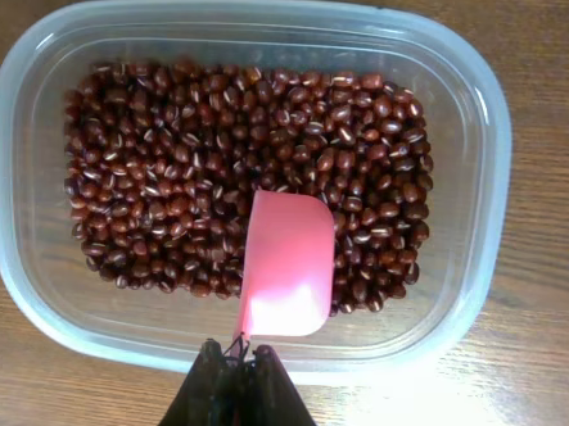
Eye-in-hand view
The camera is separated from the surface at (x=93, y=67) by 13.9 centimetres.
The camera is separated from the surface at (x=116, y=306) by 21.1 centimetres.
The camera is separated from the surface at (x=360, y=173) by 15.9 centimetres.
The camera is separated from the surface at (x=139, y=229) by 16.7 centimetres.
